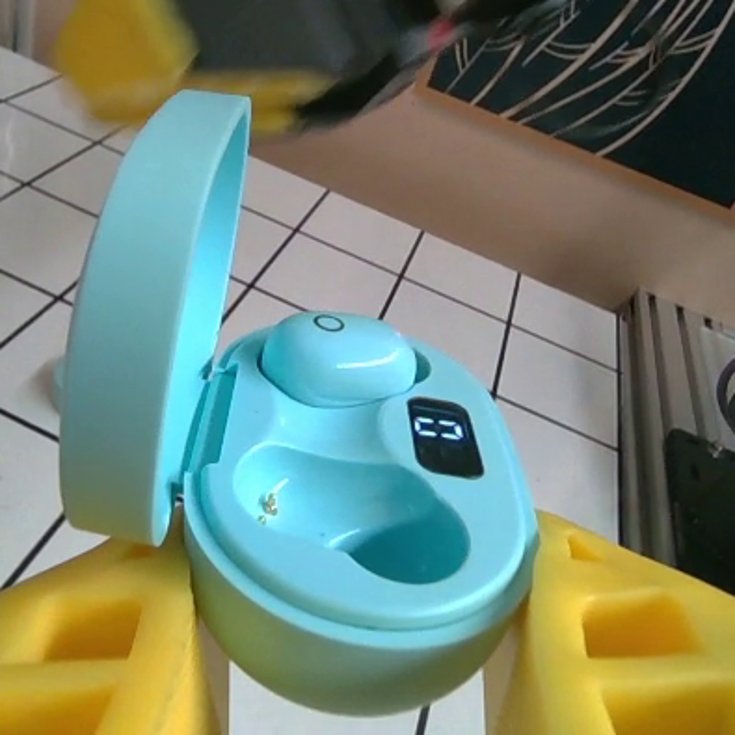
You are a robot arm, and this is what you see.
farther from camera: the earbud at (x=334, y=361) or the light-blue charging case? the earbud
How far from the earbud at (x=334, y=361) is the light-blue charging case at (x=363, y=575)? about 3.0 cm
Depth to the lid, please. about 6.5 cm
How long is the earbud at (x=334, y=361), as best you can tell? about 2.0 cm
